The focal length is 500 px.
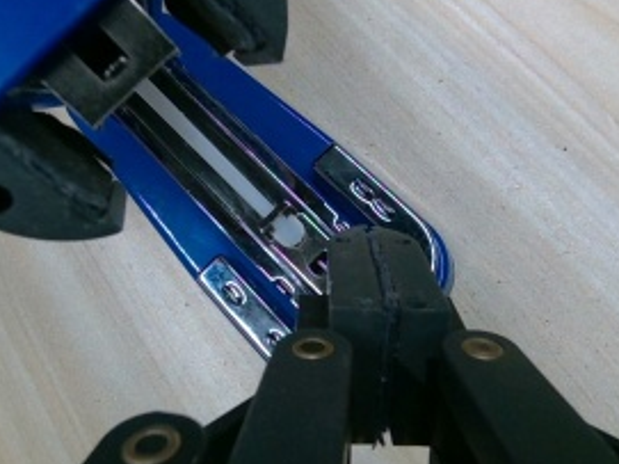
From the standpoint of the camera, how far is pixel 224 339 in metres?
0.146

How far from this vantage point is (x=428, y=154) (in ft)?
0.489

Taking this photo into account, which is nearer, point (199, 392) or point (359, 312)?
point (359, 312)

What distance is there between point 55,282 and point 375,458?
0.113 m

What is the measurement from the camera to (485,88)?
15.1cm

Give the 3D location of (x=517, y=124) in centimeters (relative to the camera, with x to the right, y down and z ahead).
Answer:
(6.2, -3.2, 14.6)

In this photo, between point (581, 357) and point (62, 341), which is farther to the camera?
point (62, 341)

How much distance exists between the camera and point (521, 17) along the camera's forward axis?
6.12 inches

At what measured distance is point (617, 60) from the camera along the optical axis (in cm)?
14.6

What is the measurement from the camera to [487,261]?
0.137 meters

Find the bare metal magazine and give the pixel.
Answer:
(211, 165)

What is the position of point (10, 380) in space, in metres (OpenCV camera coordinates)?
(-0.093, 0.046, 0.156)

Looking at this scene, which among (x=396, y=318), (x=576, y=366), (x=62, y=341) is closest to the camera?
(x=396, y=318)

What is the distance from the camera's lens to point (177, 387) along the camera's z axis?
14.5 centimetres

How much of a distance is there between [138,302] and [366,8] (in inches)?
4.79

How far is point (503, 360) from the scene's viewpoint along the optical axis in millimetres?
59

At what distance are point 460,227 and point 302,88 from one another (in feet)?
0.224
